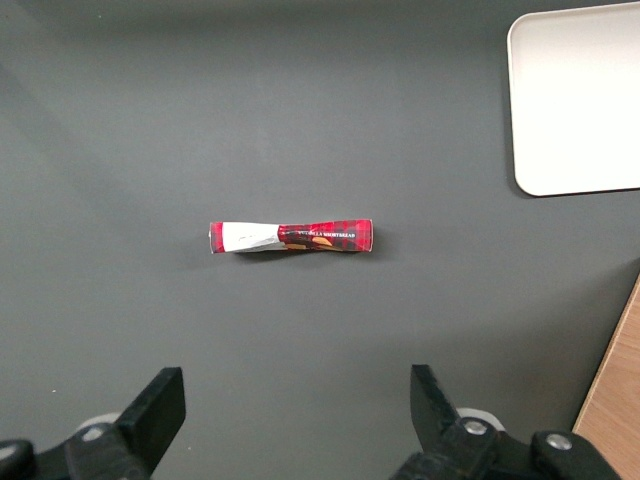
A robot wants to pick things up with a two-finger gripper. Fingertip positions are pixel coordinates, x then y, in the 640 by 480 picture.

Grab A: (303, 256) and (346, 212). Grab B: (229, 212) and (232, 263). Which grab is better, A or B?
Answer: A

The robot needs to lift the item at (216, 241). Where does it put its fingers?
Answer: [[291, 217], [292, 254]]

